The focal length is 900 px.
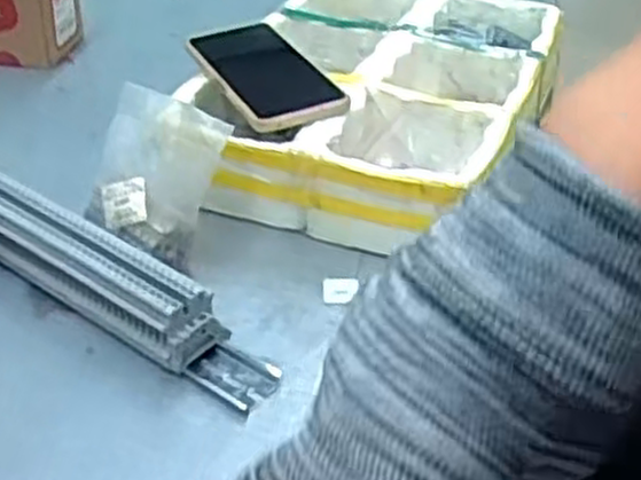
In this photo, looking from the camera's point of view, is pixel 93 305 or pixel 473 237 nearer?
pixel 473 237

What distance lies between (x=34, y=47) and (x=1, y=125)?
91 millimetres

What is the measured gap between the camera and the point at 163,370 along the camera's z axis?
0.553m

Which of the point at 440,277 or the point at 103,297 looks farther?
the point at 103,297

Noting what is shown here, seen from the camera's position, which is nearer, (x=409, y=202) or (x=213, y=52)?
(x=409, y=202)

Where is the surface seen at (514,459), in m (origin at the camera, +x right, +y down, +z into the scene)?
(0.049, 0.055, 0.224)

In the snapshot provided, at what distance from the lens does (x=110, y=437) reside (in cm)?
51.6

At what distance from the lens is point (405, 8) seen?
877 millimetres

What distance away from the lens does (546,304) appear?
226 millimetres

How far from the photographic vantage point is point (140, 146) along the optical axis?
0.639 metres

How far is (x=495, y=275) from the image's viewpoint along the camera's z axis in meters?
0.232

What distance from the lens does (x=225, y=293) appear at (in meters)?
0.615

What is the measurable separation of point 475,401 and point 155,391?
0.353m

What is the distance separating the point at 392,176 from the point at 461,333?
0.376 metres

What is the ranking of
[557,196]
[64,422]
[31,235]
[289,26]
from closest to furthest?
[557,196]
[64,422]
[31,235]
[289,26]

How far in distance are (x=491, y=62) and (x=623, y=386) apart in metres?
0.565

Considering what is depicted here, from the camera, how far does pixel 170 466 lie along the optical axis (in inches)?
19.67

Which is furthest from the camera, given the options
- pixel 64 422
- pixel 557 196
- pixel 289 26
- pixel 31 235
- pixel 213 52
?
pixel 289 26

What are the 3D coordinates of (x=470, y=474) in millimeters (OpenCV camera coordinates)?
(37, 58, 220)

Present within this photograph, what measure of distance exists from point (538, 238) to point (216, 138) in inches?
16.95

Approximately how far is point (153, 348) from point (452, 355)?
356mm

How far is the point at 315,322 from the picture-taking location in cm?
58.8

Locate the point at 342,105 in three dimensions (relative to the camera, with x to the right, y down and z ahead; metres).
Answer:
(0.016, -0.098, 0.656)
